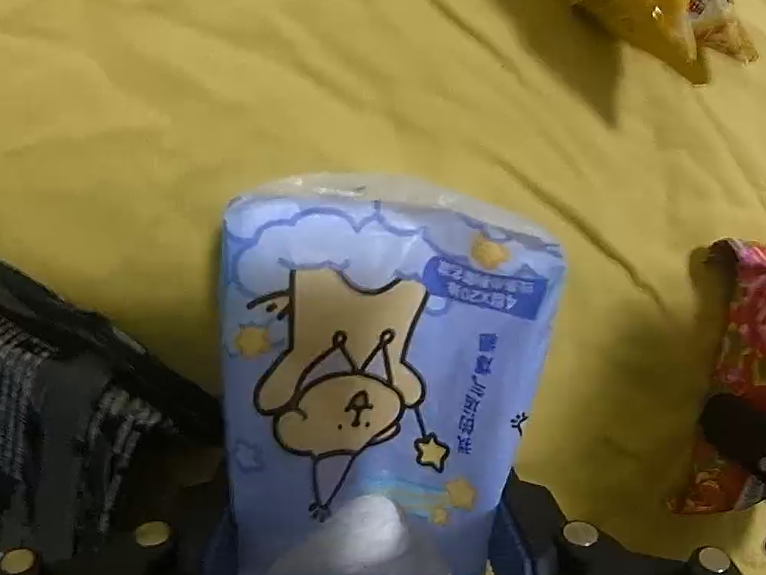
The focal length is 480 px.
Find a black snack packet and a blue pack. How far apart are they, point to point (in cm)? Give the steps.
Black snack packet: at (57, 401), depth ≈ 8.9 cm
Blue pack: at (389, 313), depth ≈ 7.7 cm
Difference across the image ≈ 7.3 cm
Depth difference = 8.9 − 7.7 = 1.2 cm
Total distance = √(difference across the image² + depth difference²) = √(7.3² + 1.2²) = 7.4 cm
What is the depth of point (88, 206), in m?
0.094
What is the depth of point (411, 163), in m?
0.106
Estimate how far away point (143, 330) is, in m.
0.100
